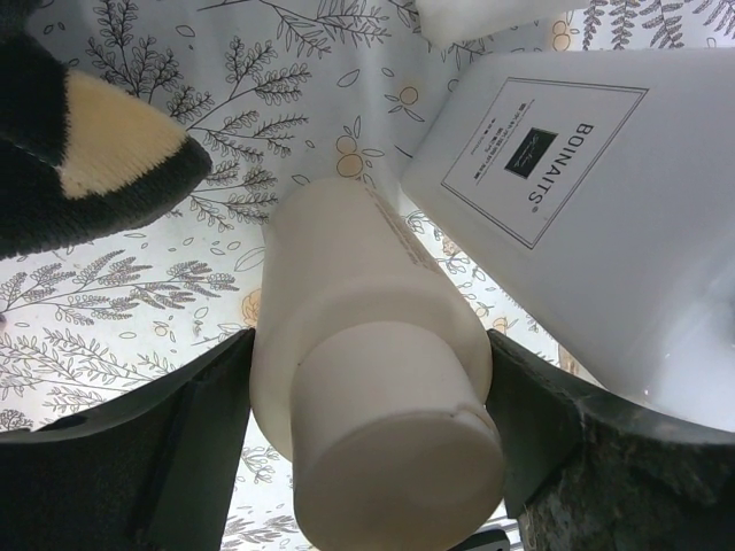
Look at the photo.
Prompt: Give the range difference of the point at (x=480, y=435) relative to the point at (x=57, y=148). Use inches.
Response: -1.3

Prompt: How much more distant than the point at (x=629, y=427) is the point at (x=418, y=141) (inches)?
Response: 5.9

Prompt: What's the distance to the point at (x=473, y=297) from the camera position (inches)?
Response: 10.5

